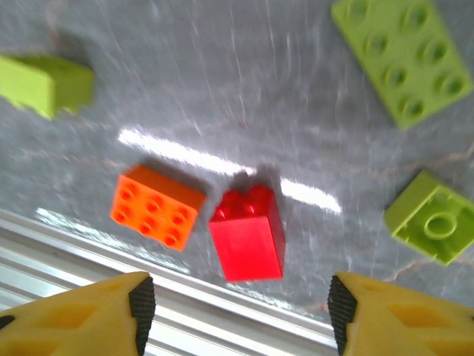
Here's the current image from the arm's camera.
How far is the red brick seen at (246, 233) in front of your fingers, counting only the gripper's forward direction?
4.8 centimetres ahead.

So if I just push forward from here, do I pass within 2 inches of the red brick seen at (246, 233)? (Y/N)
Y

